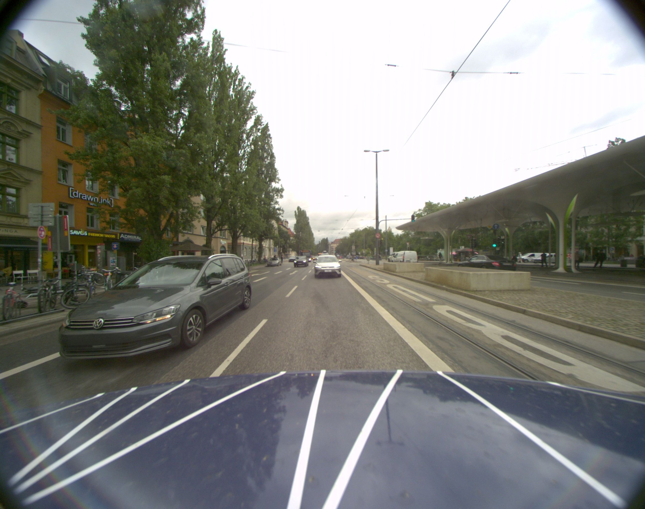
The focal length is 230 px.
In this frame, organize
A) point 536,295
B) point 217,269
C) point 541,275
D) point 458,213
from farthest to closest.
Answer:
point 458,213
point 541,275
point 536,295
point 217,269

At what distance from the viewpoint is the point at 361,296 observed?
8583 millimetres

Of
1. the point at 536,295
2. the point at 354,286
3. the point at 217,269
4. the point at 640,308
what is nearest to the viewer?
the point at 217,269

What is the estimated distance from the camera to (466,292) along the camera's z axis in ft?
26.6

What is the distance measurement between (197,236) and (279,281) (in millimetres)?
27996

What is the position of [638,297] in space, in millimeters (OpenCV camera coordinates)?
(10820, 1381, 7791)

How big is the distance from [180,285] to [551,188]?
902 inches

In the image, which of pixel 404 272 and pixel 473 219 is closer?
pixel 404 272

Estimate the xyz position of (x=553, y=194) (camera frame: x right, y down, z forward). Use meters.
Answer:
(16.98, -4.58, 16.72)

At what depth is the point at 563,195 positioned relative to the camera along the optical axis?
16.5m

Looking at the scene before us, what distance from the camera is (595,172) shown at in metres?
13.7

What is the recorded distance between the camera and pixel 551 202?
1736 cm

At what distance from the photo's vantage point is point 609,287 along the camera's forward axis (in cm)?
1014

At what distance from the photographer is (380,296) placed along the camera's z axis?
27.6 feet

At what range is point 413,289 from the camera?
983 cm

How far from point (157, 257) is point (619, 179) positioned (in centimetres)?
3241

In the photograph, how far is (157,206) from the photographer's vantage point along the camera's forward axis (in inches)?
680

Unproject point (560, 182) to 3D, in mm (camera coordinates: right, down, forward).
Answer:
(15865, -4969, 15177)

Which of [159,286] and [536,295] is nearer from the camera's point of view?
[159,286]

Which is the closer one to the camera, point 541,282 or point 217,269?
point 217,269

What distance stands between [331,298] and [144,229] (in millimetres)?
15590

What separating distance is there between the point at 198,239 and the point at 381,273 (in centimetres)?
3134

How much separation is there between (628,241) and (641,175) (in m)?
46.3
